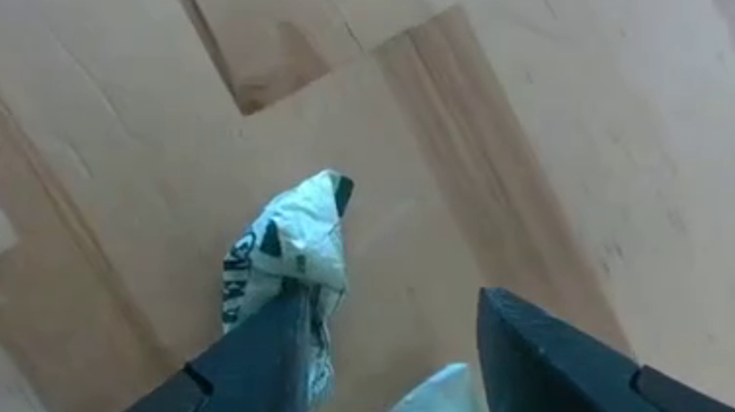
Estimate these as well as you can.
Reaching the sachet means the fingers travel 1.9 cm left, 1.3 cm up and 0.1 cm back.
